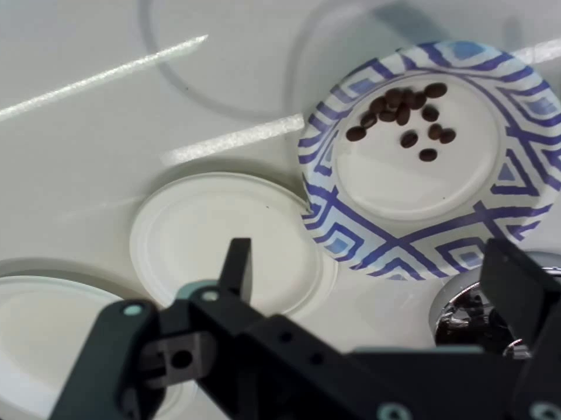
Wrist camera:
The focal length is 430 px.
<question>in the picture how much farther away pixel (33, 247) is than pixel (280, 116)
1) 11.1 centimetres 2) 4.9 centimetres 3) 16.7 centimetres 4) 7.4 centimetres</question>
<answer>4)</answer>
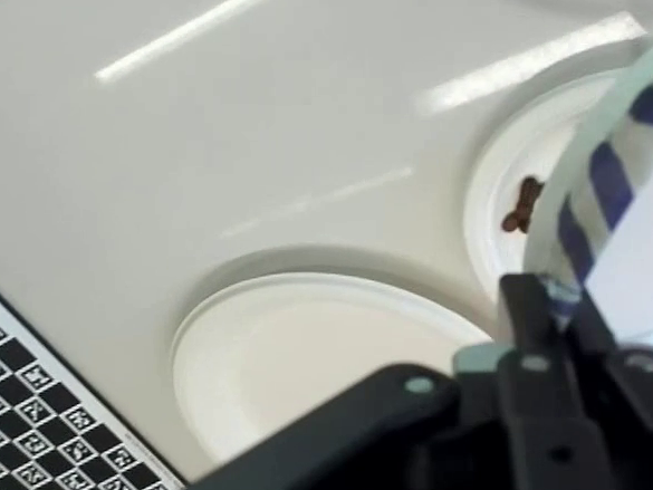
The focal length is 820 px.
<question>in the picture how much farther away the counter near (271, 125) is than the small plate near (544, 125)
1) 5.0 centimetres 2) 7.3 centimetres</question>
<answer>1)</answer>
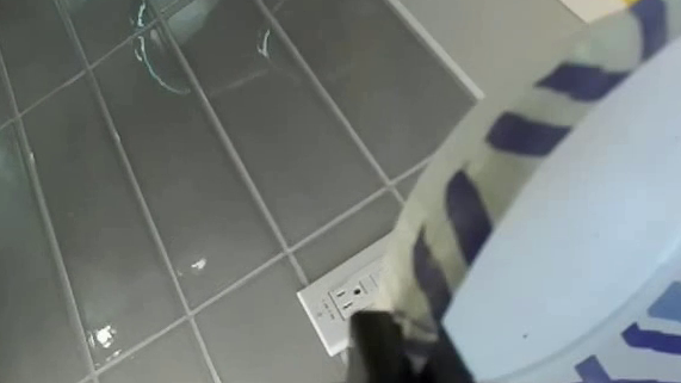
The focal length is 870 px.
<question>in the picture how much farther away pixel (24, 63) is than pixel (200, 129)
1) 5.6 centimetres 2) 20.3 centimetres 3) 10.7 centimetres</question>
<answer>2)</answer>
